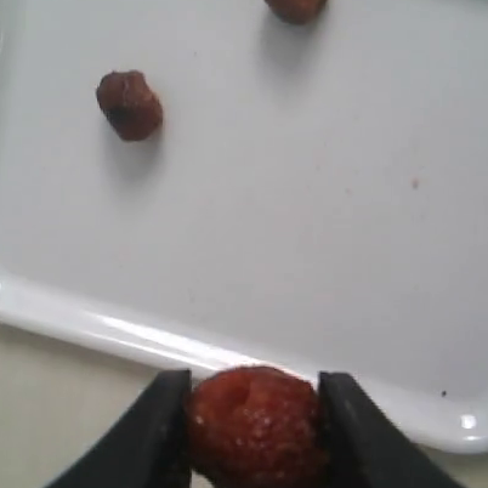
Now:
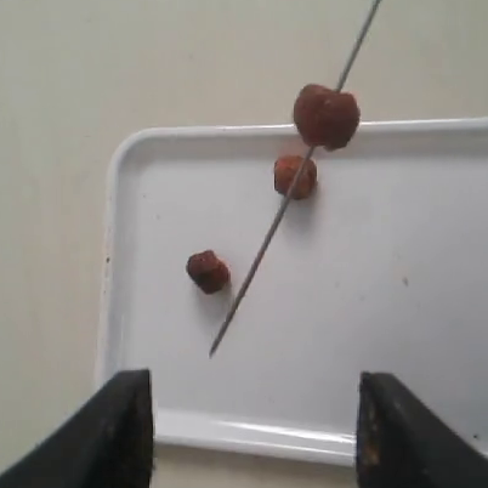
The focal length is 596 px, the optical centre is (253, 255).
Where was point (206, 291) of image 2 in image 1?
[123, 137]
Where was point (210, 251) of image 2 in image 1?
[140, 75]
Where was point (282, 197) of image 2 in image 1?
[269, 11]
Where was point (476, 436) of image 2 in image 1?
[444, 393]
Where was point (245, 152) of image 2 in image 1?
out of view
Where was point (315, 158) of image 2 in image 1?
out of view
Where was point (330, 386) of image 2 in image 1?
[276, 304]
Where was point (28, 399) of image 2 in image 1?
out of view
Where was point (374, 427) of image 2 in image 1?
on the gripper
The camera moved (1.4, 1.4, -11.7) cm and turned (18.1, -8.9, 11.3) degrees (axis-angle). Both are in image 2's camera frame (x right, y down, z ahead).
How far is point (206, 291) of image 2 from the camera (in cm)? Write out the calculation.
Same point in image 1: (123, 137)
Lens distortion: small
With the camera's turn undone = (123, 137) rotated by (-18.1, 8.9, -11.3) degrees = (217, 345)
Disparity in y = 345 - 291 = 54 px
Pixels from centre = 345 - 255 = 90 px
Depth = (focal length · move down - pixels from centre · move ahead) / disparity = (596 · 1.4 - 90 · (-11.7)) / 54 = (834.4 - (-1053)) / 54 = 1887.4 / 54 = 35.0 cm
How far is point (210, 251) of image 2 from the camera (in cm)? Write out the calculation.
Same point in image 1: (140, 75)
Lens distortion: small
With the camera's turn undone = (140, 75) rotated by (-18.1, 8.9, -11.3) degrees = (223, 284)
Disparity in y = 284 - 251 = 33 px
Pixels from centre = 284 - 255 = 29 px
Depth = (focal length · move down - pixels from centre · move ahead) / disparity = (596 · 1.4 - 29 · (-11.7)) / 33 = (834.4 - (-339.3)) / 33 = 1173.7 / 33 = 35.6 cm
